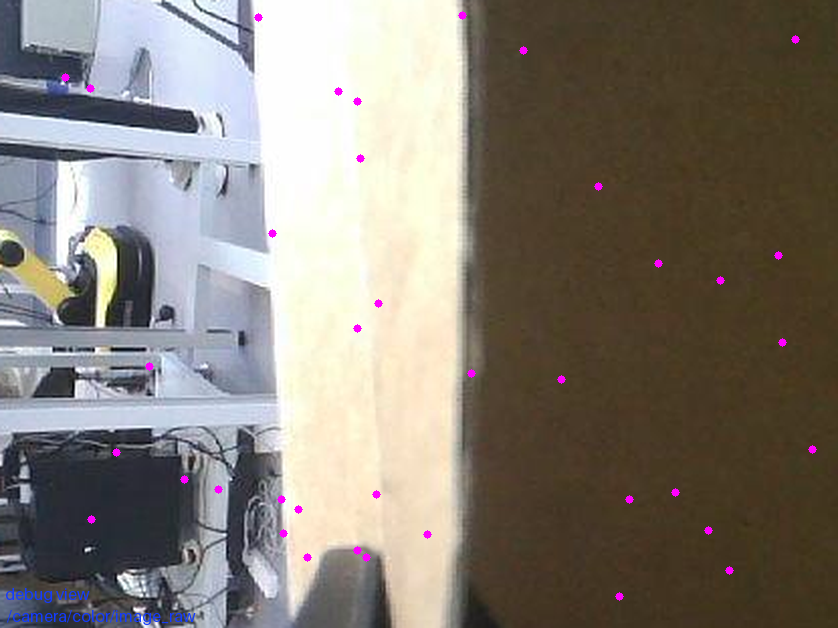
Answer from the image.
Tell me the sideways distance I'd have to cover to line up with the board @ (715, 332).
Right by 3.0cm.

